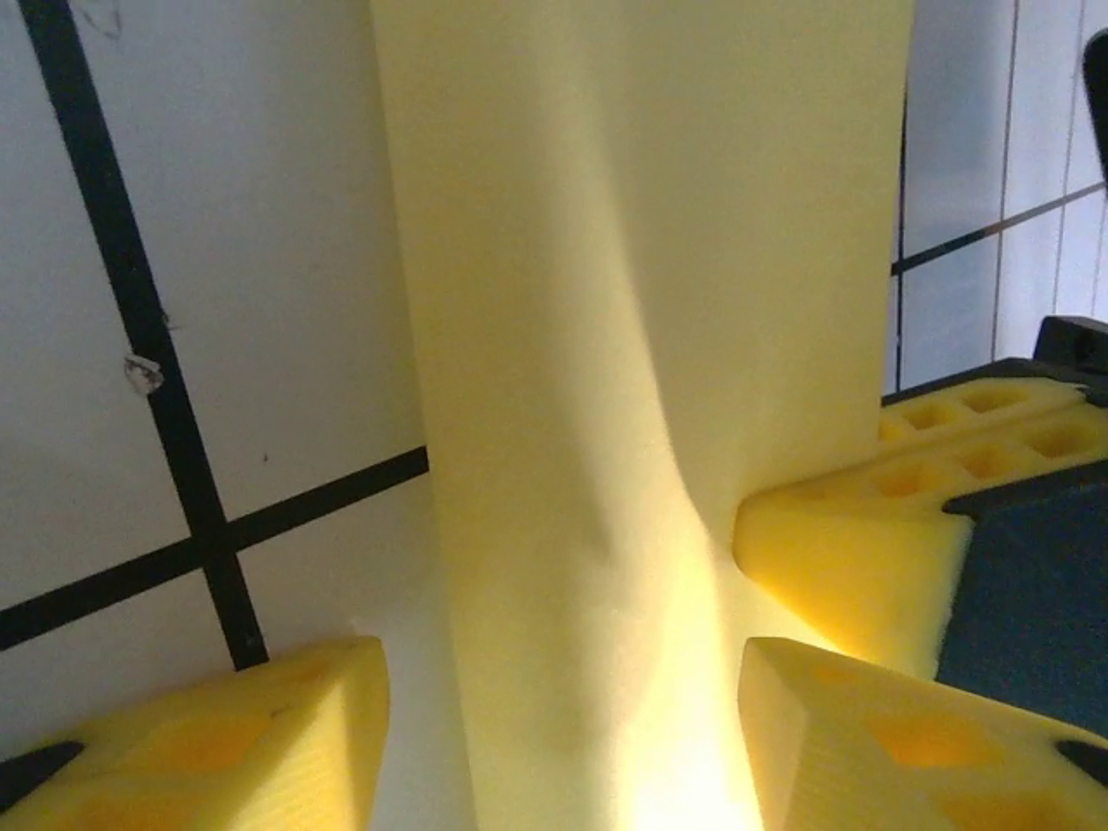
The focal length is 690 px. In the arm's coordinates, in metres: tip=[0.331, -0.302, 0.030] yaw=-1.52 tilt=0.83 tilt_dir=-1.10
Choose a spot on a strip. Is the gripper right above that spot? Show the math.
Strip: pixel (641, 347)
Spot straight below the gripper: (482, 628)
Gap right in the image ≈ 0.021 m
Gap up in the image ≈ 0.043 m
Image right, in the arm's axes = (cos(yaw), sin(yaw)) = (cos(-1.52), sin(-1.52)) = (0.051, -0.999)
Image up, in the arm's axes = (-sin(yaw), cos(yaw)) = (0.999, 0.051)
Move = gap right × image right + gap up × image up = 0.021 × (0.051, -0.999) + 0.043 × (0.999, 0.051) = (0.044, -0.019) m
New position = tip + move = (0.331, -0.302) + (0.044, -0.019) = (0.375, -0.321) m
Distance to move = √(0.044² + (-0.019)²) = 0.048 m
Lined up (within 0.02 m)? 0.048 ≥ 0.02, so no
